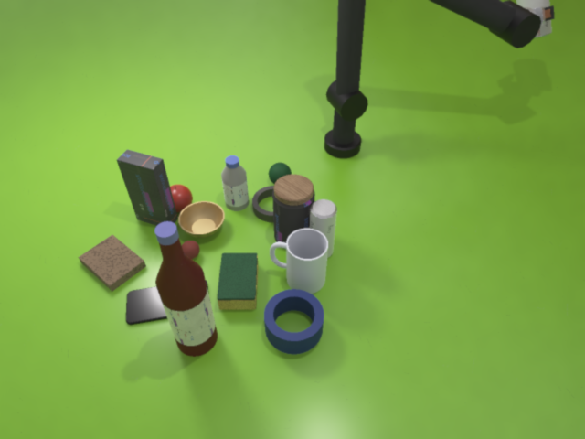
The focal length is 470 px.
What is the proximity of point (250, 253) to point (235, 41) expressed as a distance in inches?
40.31

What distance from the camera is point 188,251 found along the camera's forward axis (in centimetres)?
97.9

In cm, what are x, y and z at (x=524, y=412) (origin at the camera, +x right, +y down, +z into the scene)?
(38.6, 32.1, 78.4)

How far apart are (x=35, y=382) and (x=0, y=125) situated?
85.0 cm

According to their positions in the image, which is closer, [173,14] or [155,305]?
[155,305]

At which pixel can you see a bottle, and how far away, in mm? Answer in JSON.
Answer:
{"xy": [185, 294], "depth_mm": 717}

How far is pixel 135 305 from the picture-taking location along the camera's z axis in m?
0.917

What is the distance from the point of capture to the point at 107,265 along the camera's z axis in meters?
0.968

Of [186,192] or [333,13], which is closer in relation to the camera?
[186,192]

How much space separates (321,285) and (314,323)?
0.117 metres

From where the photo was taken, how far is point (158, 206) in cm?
101.5

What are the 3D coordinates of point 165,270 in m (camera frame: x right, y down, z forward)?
(-0.189, 0.076, 0.701)

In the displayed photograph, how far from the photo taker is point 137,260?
978 millimetres

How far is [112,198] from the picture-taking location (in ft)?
3.726

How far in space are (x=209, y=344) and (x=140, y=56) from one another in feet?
3.819

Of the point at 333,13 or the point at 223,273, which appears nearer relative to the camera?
the point at 223,273

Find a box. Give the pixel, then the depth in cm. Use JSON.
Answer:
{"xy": [147, 187], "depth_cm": 98.3}

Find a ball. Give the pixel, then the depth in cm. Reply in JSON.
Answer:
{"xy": [278, 171], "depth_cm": 112.5}

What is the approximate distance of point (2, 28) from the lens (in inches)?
69.40

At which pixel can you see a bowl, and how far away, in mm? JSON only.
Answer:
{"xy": [201, 219], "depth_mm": 1082}

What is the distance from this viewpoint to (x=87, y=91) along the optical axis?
1.462 meters
